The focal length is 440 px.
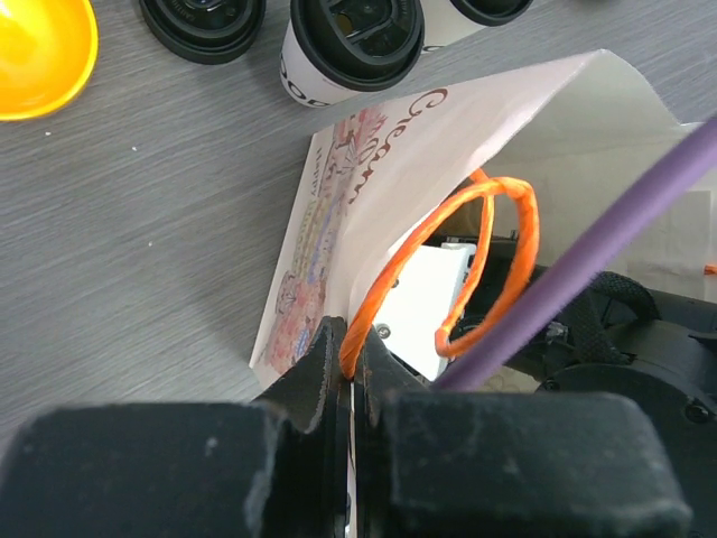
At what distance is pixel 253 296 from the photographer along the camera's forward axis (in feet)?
1.24

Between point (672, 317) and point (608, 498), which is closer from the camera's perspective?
point (608, 498)

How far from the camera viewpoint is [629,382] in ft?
0.42

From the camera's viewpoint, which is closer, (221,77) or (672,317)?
(672,317)

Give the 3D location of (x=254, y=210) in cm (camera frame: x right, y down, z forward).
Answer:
(-8.8, -5.2, 37.1)

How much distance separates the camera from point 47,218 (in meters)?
0.32

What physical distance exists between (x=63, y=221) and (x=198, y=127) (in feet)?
0.40

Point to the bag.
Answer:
[448,123]

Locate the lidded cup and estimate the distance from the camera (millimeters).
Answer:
(356, 40), 263 millimeters

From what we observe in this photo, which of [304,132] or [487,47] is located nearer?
[304,132]

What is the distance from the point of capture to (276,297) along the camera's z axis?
365 millimetres

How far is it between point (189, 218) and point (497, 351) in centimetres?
31.2

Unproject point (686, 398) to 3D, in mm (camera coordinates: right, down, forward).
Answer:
(86, 33, 114)

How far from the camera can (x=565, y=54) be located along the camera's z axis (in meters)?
0.48

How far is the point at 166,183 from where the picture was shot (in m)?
0.34

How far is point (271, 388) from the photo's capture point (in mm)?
86

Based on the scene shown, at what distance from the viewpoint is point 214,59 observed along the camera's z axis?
0.33 m

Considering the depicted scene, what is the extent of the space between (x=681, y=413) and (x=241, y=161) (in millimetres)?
333

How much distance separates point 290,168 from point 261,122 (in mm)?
44
